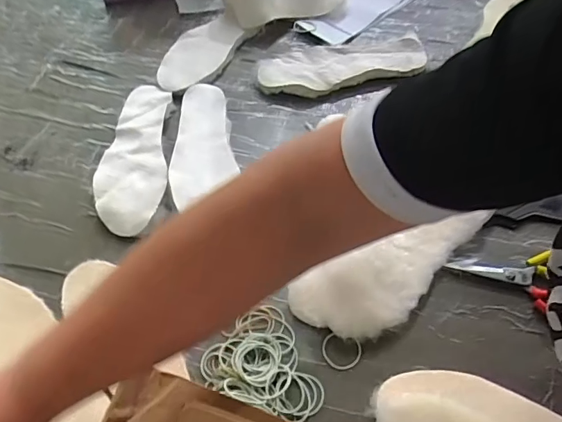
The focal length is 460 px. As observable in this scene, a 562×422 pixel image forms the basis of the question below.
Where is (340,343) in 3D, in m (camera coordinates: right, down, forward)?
(0.063, 0.140, 0.487)

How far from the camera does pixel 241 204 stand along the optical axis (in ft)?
0.924

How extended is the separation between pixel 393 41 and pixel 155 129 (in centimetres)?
40.9

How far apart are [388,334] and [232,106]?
1.328 feet

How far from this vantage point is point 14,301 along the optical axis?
49.9 cm

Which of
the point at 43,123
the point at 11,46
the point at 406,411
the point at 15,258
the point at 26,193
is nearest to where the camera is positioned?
the point at 406,411

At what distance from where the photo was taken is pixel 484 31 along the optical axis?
2.489ft

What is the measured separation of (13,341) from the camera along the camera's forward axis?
0.474m

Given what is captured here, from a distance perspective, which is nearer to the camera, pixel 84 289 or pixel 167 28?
pixel 84 289

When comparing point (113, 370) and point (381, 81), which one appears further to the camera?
point (381, 81)

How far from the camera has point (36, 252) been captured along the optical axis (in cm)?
56.1

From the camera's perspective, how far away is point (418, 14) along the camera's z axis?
809 millimetres

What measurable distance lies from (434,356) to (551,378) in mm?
116

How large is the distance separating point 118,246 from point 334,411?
0.317m

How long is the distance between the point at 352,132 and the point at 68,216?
1.512ft

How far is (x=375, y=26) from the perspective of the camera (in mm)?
796

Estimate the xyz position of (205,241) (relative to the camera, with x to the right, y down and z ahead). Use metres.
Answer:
(-0.047, 0.019, 0.287)

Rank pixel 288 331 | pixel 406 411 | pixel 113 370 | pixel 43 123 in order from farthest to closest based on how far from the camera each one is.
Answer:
pixel 43 123 → pixel 288 331 → pixel 406 411 → pixel 113 370

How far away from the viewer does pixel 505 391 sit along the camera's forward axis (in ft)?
1.477

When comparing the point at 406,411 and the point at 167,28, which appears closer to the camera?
the point at 406,411

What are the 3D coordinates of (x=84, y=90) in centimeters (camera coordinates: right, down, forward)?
(-31.0, -19.0, 72.8)

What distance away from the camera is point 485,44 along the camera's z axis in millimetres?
249

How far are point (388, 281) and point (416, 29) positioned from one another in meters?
0.493
